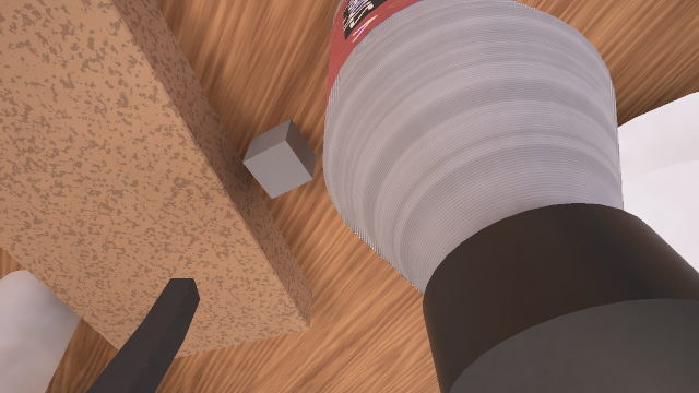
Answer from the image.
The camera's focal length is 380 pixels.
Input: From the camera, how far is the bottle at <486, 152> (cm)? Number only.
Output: 4.9
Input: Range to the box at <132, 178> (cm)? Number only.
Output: 16.8
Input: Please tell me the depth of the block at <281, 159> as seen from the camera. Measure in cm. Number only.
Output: 17.4
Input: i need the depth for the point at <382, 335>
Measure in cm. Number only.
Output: 29.2
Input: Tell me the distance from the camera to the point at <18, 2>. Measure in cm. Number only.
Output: 12.8
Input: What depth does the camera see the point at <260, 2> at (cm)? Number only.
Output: 15.8
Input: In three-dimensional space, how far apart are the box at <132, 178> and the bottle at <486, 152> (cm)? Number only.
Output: 16.4
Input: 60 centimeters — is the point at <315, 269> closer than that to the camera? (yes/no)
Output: Yes
